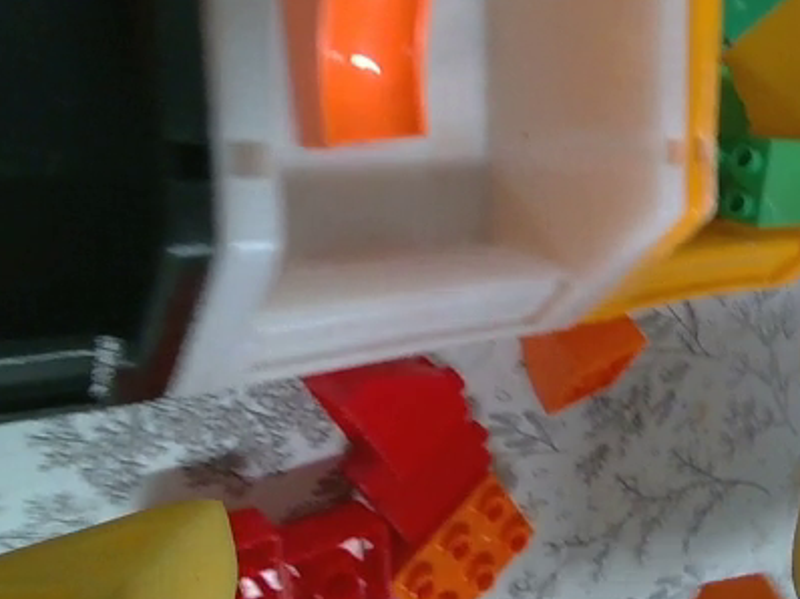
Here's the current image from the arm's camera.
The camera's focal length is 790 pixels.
In normalised coordinates running from -1 at the right edge to +1 at the left edge, is the black bin near (35,262)'s horizontal coordinate positive or negative?
Answer: Positive
In a right-to-left scan of the image, is the white bin near (579,3) met before or after the midpoint?
Answer: Before
